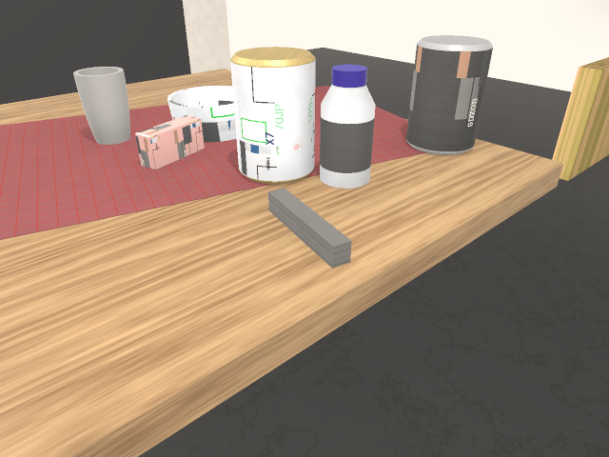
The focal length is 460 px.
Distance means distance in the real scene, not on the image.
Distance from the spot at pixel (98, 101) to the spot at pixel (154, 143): 4.0in
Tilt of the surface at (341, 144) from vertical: 0 deg
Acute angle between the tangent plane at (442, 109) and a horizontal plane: 90 deg
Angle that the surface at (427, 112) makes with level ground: 90 deg
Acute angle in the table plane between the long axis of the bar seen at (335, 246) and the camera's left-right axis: 60 deg
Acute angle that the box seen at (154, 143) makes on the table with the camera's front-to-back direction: 32 deg
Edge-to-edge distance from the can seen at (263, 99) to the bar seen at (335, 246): 1.6in
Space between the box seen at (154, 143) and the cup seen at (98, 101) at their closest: 2.7in
